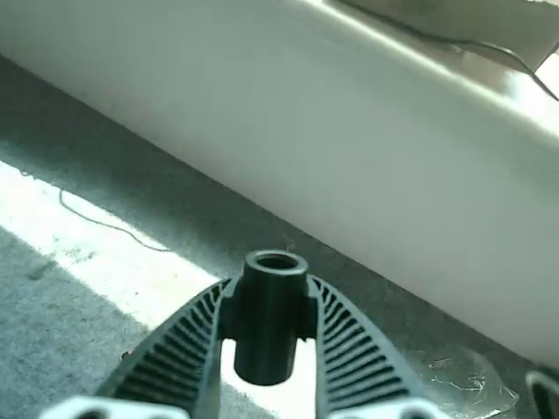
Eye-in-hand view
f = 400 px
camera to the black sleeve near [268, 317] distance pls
117mm

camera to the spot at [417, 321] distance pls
487mm

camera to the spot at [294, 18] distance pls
346mm

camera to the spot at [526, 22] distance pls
293mm

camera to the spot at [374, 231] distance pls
483mm

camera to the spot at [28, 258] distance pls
412mm

